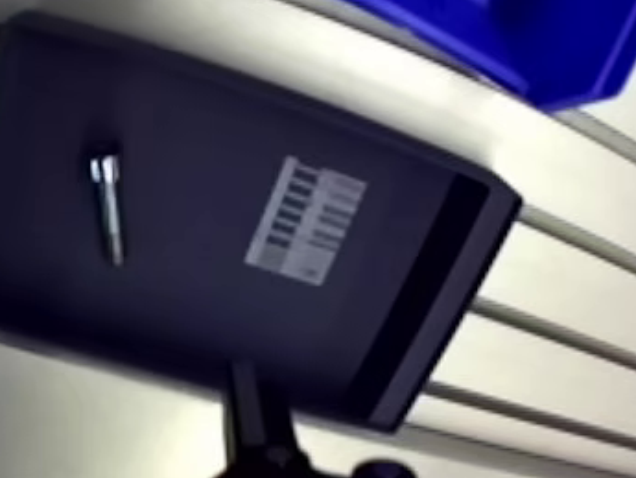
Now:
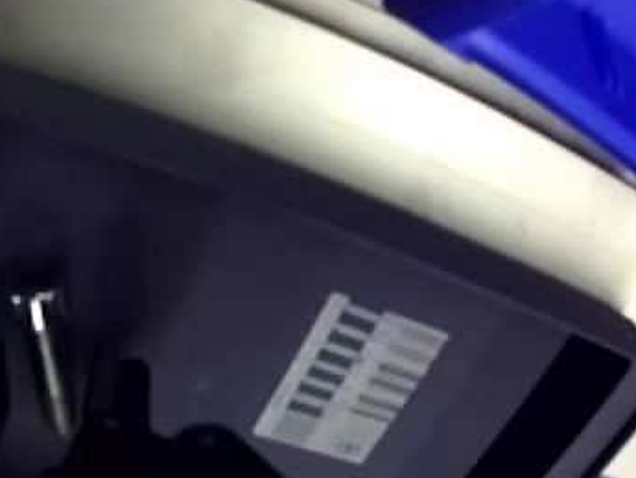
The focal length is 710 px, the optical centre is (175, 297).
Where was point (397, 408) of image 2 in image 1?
[339, 240]
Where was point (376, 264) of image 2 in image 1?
[313, 137]
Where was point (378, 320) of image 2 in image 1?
[319, 174]
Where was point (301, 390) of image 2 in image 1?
[274, 227]
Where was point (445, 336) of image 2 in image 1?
[364, 184]
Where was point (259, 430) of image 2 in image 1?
[248, 259]
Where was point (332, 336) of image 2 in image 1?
[290, 187]
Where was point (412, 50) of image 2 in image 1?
[325, 7]
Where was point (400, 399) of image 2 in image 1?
[341, 233]
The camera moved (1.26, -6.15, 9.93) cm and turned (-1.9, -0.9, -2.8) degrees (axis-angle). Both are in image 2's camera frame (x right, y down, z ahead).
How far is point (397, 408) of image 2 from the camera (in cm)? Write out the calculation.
Same point in image 1: (339, 240)
Lens distortion: too large to triangulate
Estimated depth ~ 19.1 cm
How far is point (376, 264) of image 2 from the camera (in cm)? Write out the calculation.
Same point in image 1: (313, 137)
Lens distortion: too large to triangulate
Estimated depth ~ 16.8 cm
